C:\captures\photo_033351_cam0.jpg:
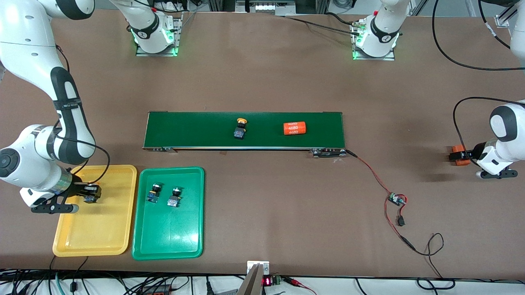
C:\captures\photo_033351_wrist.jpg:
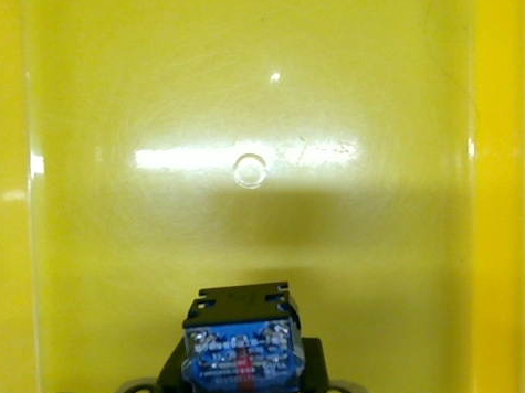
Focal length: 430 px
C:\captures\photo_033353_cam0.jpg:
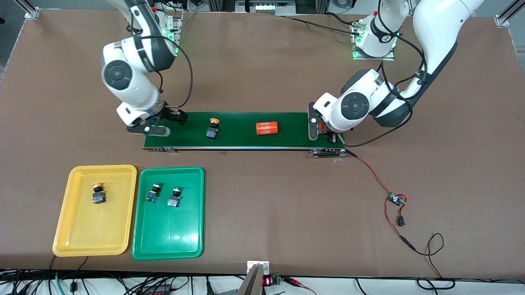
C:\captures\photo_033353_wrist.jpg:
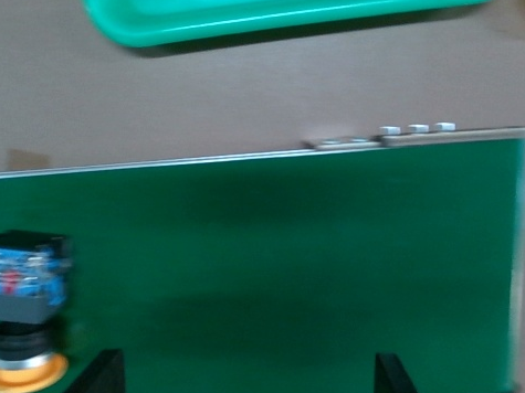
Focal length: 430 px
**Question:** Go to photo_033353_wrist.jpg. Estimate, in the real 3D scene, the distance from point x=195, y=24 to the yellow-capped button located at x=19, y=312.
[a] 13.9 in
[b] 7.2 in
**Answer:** [b] 7.2 in

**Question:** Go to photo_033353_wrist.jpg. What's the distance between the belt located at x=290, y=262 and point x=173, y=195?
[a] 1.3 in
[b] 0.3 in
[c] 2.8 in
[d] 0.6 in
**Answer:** [c] 2.8 in

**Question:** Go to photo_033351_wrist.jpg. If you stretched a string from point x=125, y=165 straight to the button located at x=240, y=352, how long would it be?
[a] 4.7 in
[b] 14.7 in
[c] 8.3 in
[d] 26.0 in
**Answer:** [a] 4.7 in

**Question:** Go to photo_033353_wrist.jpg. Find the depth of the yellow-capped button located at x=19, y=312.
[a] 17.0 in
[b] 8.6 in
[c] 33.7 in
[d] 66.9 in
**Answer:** [b] 8.6 in

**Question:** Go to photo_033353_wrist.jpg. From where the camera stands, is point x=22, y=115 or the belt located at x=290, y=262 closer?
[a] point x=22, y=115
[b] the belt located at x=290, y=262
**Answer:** [b] the belt located at x=290, y=262

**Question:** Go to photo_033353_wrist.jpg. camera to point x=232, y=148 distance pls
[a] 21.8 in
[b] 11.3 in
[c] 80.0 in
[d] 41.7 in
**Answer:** [b] 11.3 in

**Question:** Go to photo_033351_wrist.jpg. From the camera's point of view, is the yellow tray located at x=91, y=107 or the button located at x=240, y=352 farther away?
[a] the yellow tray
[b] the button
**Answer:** [a] the yellow tray

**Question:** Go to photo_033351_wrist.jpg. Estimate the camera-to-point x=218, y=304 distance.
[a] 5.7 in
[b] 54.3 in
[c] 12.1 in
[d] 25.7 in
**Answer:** [a] 5.7 in

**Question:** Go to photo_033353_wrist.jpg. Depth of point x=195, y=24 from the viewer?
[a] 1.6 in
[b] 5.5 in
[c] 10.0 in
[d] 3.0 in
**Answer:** [c] 10.0 in

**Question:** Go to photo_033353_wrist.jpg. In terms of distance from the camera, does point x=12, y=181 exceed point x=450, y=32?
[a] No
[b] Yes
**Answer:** [a] No

